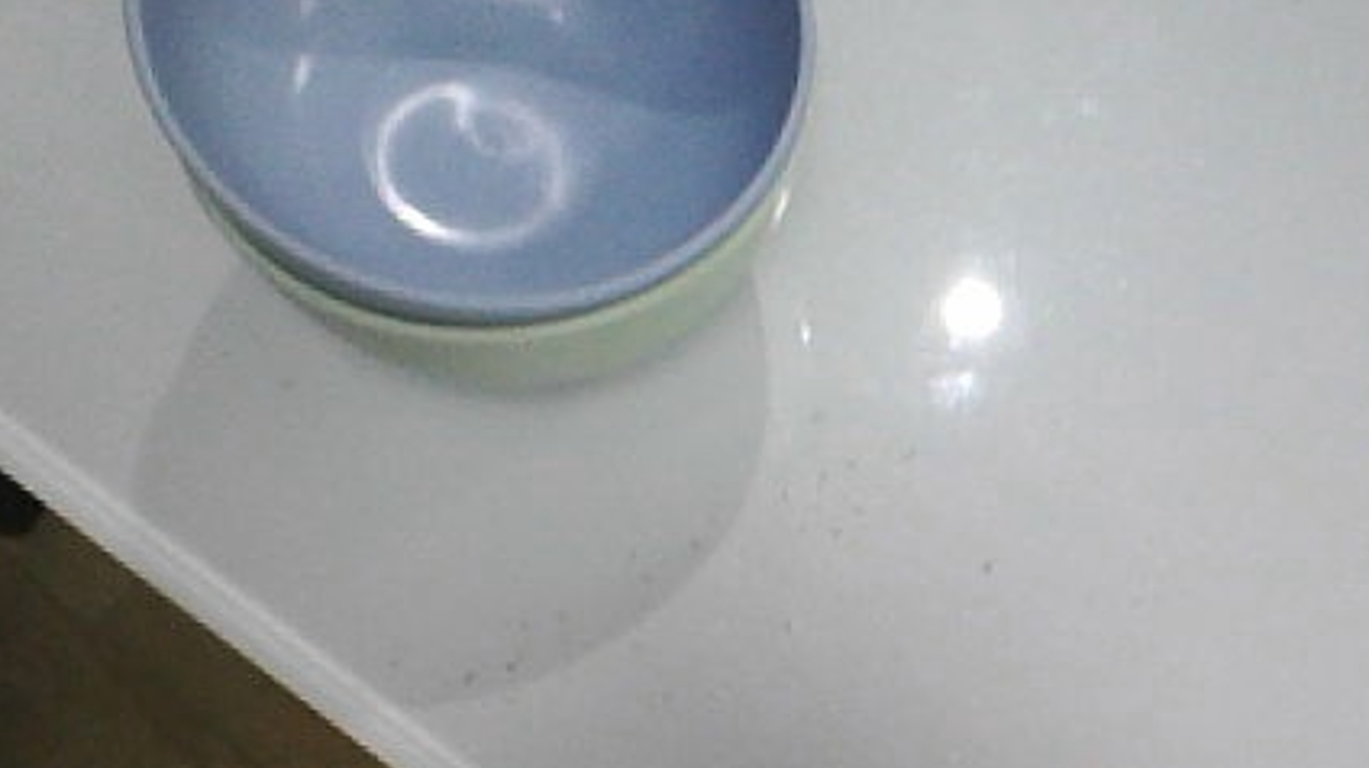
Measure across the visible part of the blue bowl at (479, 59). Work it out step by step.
Physical size ≈ 12.7 cm
Opposite edges: (137, 67), (808, 67)
Apparent size = 808 − 137 = 671 px
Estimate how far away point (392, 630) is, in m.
0.34
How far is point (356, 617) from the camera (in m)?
0.34
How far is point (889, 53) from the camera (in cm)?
40.3
